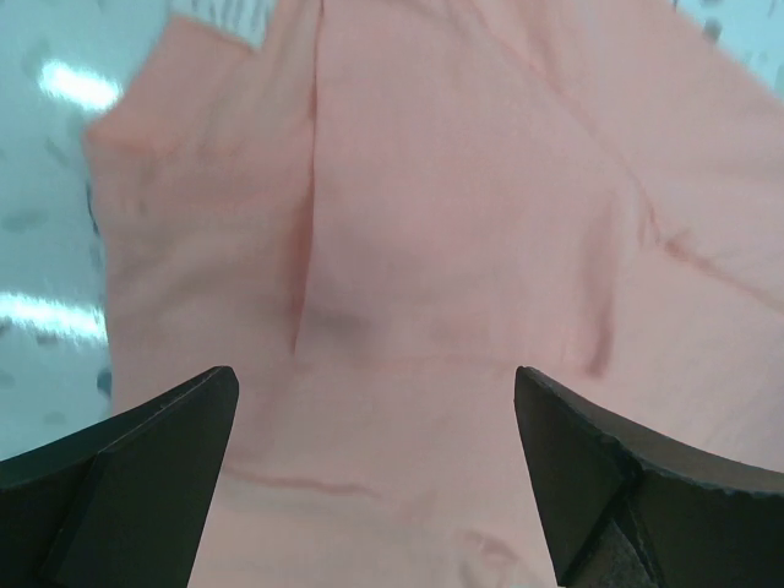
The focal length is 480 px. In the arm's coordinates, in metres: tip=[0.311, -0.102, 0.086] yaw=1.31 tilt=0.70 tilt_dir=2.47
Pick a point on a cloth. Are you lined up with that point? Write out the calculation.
Cloth: at (407, 202)
Going straight down, the gripper lands at: (324, 316)
Offset right in the image ≈ 0.041 m
Offset up in the image ≈ 0.052 m
Image right, in the arm's axes = (cos(yaw), sin(yaw)) = (cos(1.31), sin(1.31)) = (0.258, 0.966)
Image up, in the arm's axes = (-sin(yaw), cos(yaw)) = (-0.966, 0.258)
Move = offset right × image right + offset up × image up = 0.041 × (0.258, 0.966) + 0.052 × (-0.966, 0.258) = (-0.040, 0.053) m
New position = tip + move = (0.311, -0.102) + (-0.040, 0.053) = (0.271, -0.049) m
Distance to move = √((-0.040)² + 0.053²) = 0.066 m
Lined up (within 0.02 m)? 0.066 ≥ 0.02, so no
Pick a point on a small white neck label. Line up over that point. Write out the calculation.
Small white neck label: at (251, 25)
Going straight down, the gripper lands at: (324, 316)
Offset right in the image ≈ -0.026 m
Offset up in the image ≈ 0.122 m
Image right, in the arm's axes = (cos(yaw), sin(yaw)) = (cos(1.31), sin(1.31)) = (0.258, 0.966)
Image up, in the arm's axes = (-sin(yaw), cos(yaw)) = (-0.966, 0.258)
Move = offset right × image right + offset up × image up = -0.026 × (0.258, 0.966) + 0.122 × (-0.966, 0.258) = (-0.125, 0.006) m
New position = tip + move = (0.311, -0.102) + (-0.125, 0.006) = (0.186, -0.096) m
Distance to move = √((-0.125)² + 0.006²) = 0.125 m
Already lined up (within 0.02 m)? 0.125 ≥ 0.02, so no
